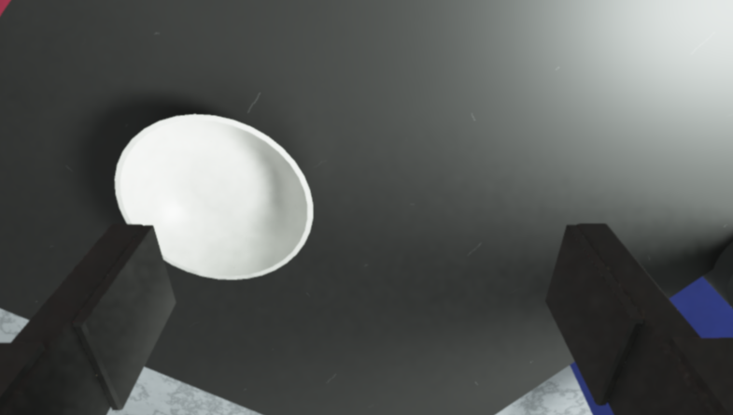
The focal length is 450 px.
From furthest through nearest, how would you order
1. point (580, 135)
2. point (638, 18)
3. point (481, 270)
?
point (481, 270)
point (580, 135)
point (638, 18)

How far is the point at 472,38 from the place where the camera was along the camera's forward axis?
25.9cm

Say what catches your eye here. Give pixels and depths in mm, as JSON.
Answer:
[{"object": "bowl", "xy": [215, 195], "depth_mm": 311}]

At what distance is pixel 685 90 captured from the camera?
275 mm

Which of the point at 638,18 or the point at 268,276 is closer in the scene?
the point at 638,18

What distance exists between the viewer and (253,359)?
40.7 centimetres

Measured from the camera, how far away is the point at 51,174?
306mm

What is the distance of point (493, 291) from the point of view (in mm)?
364

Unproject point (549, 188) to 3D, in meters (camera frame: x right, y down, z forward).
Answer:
(0.127, -0.013, 0.313)

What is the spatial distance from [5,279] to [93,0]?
240 millimetres

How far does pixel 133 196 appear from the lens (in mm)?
286

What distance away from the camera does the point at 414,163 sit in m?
0.302

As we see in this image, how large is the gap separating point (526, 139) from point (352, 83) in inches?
4.65

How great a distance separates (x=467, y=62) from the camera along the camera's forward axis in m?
0.266

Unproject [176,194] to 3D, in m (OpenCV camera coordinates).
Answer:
(-0.128, -0.008, 0.307)

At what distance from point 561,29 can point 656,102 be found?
0.082 m

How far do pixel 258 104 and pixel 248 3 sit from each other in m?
0.057
